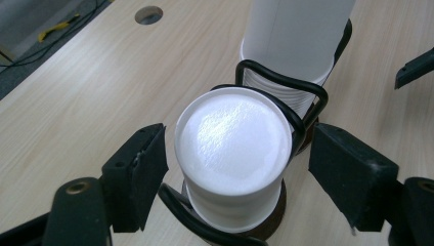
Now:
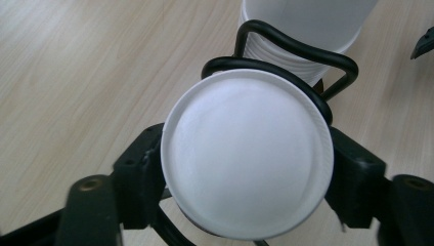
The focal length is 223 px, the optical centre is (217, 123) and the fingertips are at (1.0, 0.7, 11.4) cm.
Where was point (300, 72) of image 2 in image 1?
[287, 98]
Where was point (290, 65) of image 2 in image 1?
[277, 93]
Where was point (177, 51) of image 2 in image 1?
[192, 88]
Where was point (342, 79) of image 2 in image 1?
[318, 103]
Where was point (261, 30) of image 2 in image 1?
[252, 66]
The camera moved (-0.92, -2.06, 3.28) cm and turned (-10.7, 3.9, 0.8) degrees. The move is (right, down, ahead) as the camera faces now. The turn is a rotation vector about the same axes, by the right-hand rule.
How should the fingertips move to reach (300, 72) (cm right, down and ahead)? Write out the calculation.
In image 1: (287, 98)
Lens distortion: small
Without the rotation = (287, 98) rotated by (10.7, -3.9, -0.8) degrees = (272, 54)
Parallax in x = 272 − 300 = -28 px
Pixels from centre = 272 − 217 = 55 px
Depth = (focal length × move right − pixels from centre × move ahead) / parallax = (223 × (-0.92) − 55 × 3.28) / (-28) = (-205.16 − 180.4) / (-28) = -385.56 / (-28) = 13.8 cm
Right of the camera = (x − centre x) × depth / focal length = (300 − 217) × 13.8 / 223 = 5.1 cm
Down from the camera = (y − centre y) × depth / focal length = (72 − 123) × 13.8 / 223 = -3.2 cm
Offset = (right, down, depth) − fingertips = (5.1, -3.2, 13.8) − (1.0, 0.7, 11.4) = (4.1, -3.9, 2.4) cm
Between the fingers? no
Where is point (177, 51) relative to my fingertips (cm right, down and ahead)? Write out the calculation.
In image 1: (192, 88)
Lens distortion: small
Without the rotation = (192, 88) rotated by (10.7, -3.9, -0.8) degrees = (174, 43)
Parallax in y = 43 − 51 = -8 px, too small to triangulate
Estimated depth ≈ 25.3 cm
Right of the camera = (x − centre x) × depth / focal length = (177 − 217) × 25.3 / 223 = -4.5 cm
Down from the camera = (y − centre y) × depth / focal length = (51 − 123) × 25.3 / 223 = -8.2 cm
Offset = (right, down, depth) − fingertips = (-4.5, -8.2, 25.3) − (1.0, 0.7, 11.4) = (-5.5, -8.9, 13.9) cm
Between the fingers? no
